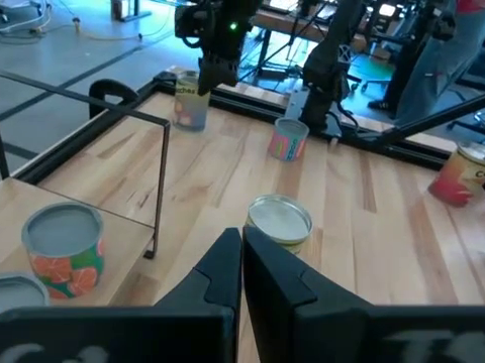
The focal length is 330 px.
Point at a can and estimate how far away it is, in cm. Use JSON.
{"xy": [278, 216], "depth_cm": 34.7}
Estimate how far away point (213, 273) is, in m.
0.072
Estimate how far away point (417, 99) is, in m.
2.344
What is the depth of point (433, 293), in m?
0.417
